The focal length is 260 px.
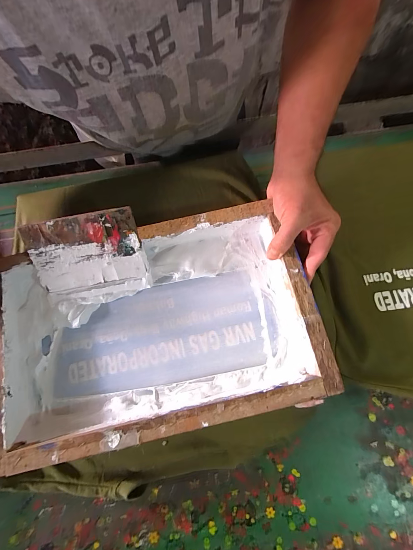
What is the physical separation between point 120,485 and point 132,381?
0.121 m

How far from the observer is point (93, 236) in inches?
13.10

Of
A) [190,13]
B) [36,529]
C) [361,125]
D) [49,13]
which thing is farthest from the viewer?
[361,125]

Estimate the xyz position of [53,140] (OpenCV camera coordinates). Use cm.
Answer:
(-56.6, -49.3, 95.6)

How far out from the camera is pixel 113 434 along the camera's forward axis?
285 mm

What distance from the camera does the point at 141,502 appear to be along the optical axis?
321 millimetres

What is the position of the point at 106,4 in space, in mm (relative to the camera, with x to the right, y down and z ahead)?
(-79, -210, 211)

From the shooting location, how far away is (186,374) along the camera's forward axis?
0.346 m

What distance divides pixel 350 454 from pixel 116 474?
0.316 meters

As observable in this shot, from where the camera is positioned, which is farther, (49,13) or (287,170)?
(287,170)

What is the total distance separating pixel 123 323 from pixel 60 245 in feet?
0.440

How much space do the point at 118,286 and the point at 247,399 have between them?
23.3cm

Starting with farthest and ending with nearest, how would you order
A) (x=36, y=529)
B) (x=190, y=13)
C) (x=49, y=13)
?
(x=36, y=529)
(x=190, y=13)
(x=49, y=13)

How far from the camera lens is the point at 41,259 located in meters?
0.332

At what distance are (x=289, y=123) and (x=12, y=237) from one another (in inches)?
18.21

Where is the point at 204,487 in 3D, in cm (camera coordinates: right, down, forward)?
(-0.3, 28.9, 33.1)

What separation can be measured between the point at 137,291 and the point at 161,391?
146 mm

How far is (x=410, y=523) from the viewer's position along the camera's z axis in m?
0.327

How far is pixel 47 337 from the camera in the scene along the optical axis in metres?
0.358

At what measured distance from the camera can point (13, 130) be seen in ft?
2.904

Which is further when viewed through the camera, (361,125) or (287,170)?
(361,125)

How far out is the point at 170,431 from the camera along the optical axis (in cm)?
28.8

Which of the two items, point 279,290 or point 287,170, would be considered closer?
point 287,170
